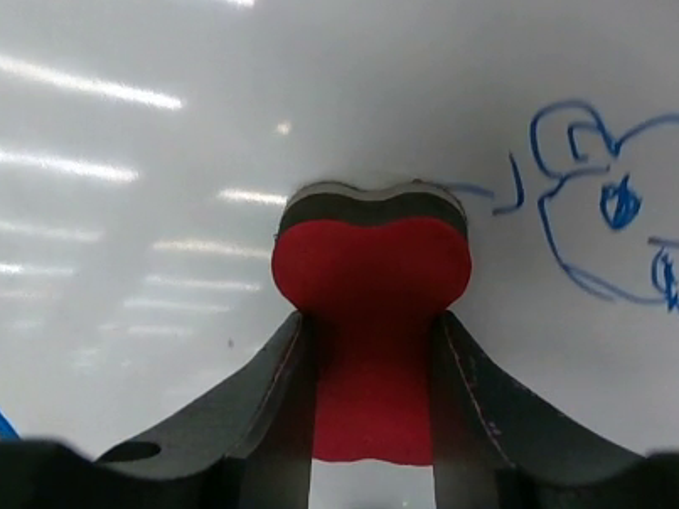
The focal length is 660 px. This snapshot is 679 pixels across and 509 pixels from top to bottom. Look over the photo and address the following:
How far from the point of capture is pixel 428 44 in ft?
0.410

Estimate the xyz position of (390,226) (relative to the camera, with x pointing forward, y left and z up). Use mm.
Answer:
(127, -10, 5)

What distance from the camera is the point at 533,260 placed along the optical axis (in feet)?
0.486

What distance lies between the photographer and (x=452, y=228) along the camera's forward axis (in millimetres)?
128

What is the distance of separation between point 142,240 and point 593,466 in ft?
0.383

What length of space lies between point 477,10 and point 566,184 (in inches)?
1.65

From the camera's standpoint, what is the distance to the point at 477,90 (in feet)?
0.422

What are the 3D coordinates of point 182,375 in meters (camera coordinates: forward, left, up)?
(0.180, 0.042, -0.032)

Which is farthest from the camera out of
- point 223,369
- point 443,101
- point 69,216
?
point 223,369

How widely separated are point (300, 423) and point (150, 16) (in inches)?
3.18

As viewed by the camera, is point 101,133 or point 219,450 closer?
point 219,450

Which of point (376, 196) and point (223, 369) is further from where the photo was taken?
point (223, 369)

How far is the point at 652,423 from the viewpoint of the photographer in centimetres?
17.2

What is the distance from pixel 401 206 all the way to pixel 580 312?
5.6cm

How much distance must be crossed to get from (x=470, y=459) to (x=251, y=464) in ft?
0.087

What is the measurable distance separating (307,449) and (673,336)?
0.096m

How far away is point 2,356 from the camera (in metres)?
0.182

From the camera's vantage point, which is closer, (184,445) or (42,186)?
(184,445)

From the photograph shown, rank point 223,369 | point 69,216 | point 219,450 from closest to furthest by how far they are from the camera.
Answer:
point 219,450 → point 69,216 → point 223,369

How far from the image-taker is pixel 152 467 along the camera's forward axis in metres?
0.067

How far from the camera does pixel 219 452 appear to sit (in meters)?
0.074

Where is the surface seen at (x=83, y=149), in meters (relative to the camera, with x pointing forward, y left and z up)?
(0.143, 0.054, 0.022)

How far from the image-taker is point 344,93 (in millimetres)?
131
